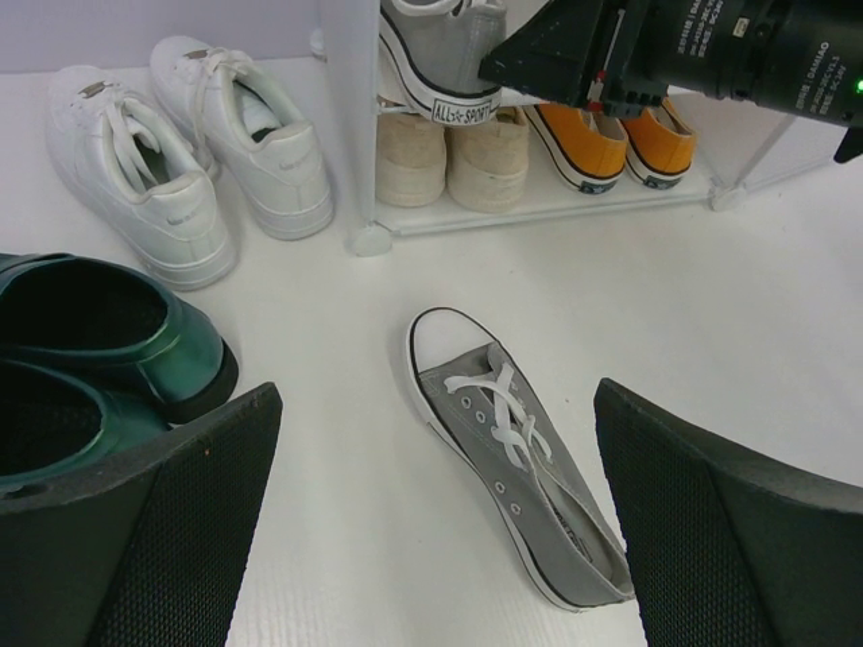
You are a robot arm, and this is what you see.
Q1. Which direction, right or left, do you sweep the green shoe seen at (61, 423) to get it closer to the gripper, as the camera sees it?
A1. right

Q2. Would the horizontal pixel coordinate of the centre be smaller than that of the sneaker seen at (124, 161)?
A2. no

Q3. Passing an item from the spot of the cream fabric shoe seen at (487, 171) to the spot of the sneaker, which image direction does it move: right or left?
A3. left

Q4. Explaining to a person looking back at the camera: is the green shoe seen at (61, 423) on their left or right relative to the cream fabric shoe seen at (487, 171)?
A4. right

